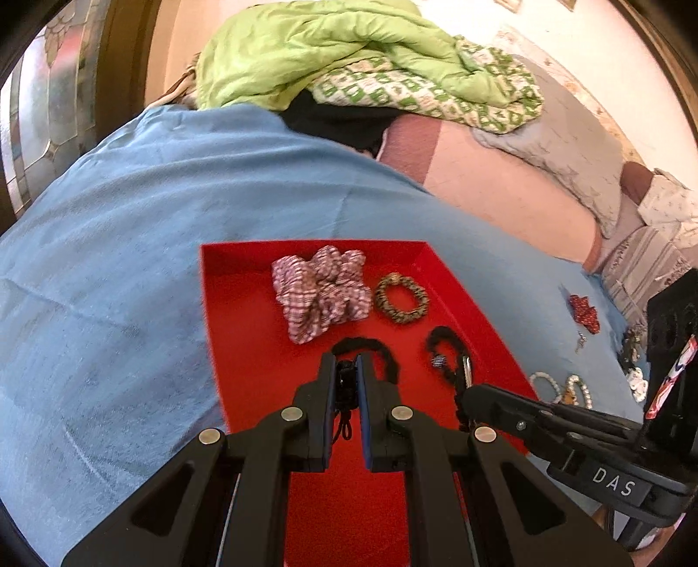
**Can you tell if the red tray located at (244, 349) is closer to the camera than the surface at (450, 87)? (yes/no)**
Yes.

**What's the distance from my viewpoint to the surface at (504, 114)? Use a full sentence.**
Relative to the camera, the surface at (504, 114) sits at a depth of 435 millimetres.

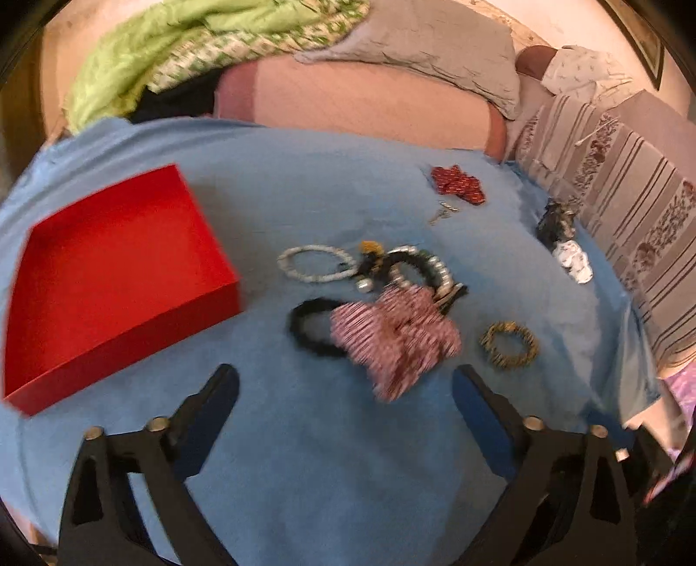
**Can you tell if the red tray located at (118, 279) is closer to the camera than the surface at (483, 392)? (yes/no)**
No.

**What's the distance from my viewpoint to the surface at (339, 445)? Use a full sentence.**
Relative to the camera, the surface at (339, 445) sits at a depth of 142 millimetres.

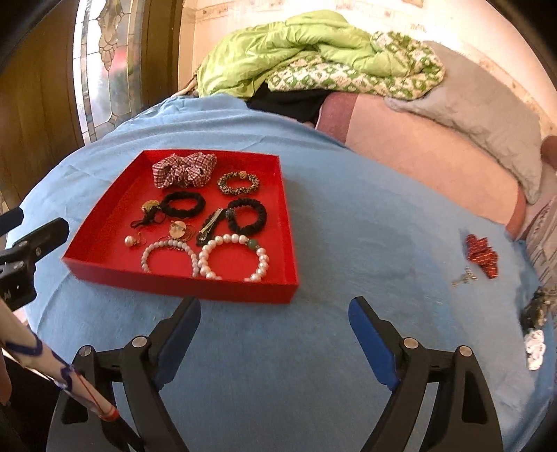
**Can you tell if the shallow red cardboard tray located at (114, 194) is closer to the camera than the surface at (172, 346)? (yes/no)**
No.

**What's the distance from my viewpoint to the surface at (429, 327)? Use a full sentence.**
Relative to the camera, the surface at (429, 327) sits at a depth of 177 millimetres.

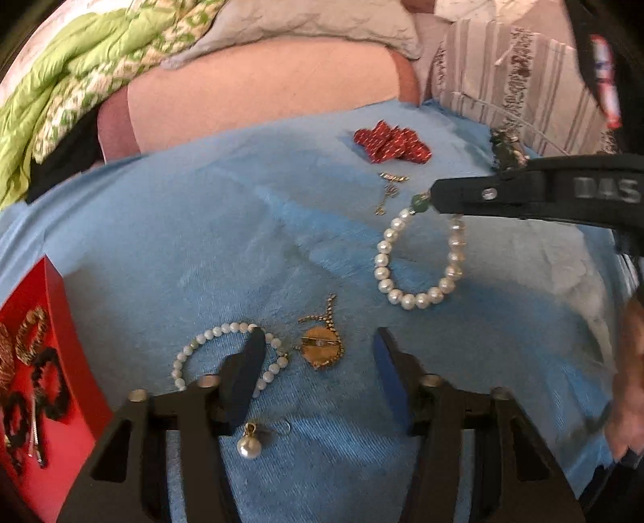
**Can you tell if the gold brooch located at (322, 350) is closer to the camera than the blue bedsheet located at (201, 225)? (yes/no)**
Yes.

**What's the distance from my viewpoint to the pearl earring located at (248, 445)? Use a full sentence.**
Relative to the camera, the pearl earring located at (248, 445) sits at a depth of 88 millimetres.

